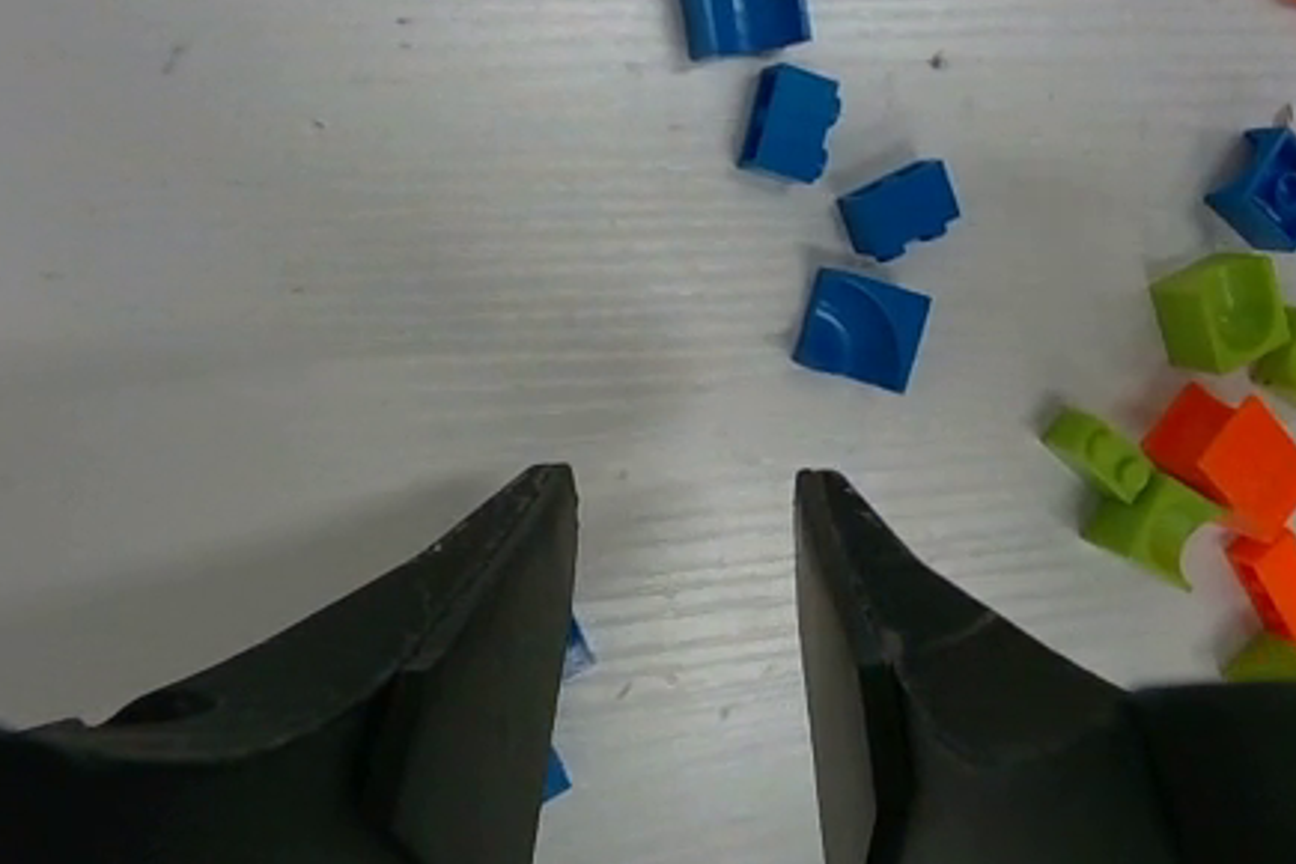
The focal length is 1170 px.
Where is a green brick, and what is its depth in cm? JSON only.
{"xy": [1220, 305], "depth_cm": 19.8}
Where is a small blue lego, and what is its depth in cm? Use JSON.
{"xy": [862, 332], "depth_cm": 18.1}
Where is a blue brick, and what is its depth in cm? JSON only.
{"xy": [793, 102], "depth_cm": 17.0}
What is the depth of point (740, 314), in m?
0.179
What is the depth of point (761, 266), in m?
0.179
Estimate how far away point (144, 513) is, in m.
0.155
